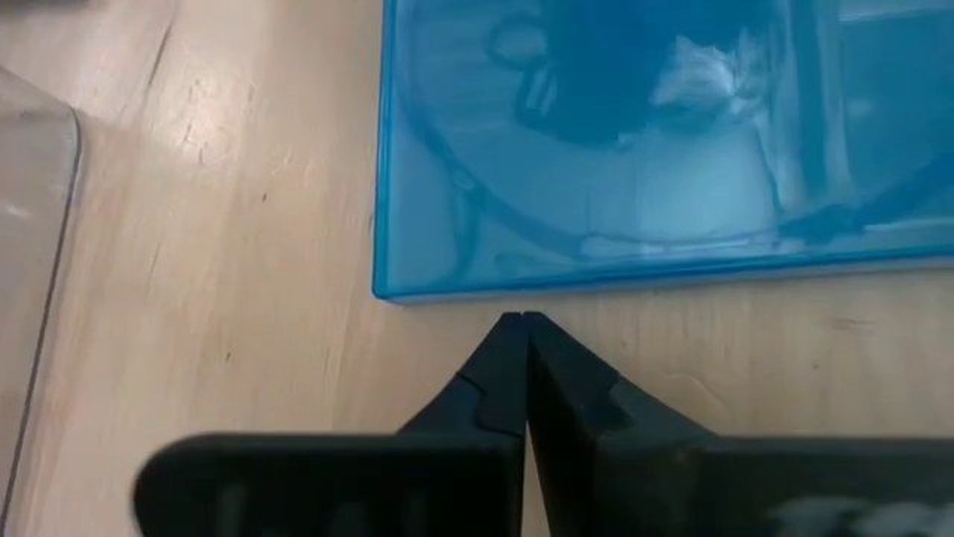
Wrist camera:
Input: What is the current distance between the fingertips and the blue case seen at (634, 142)?
A: 2.0 inches B: 3.7 inches
Output: A: 2.0 inches
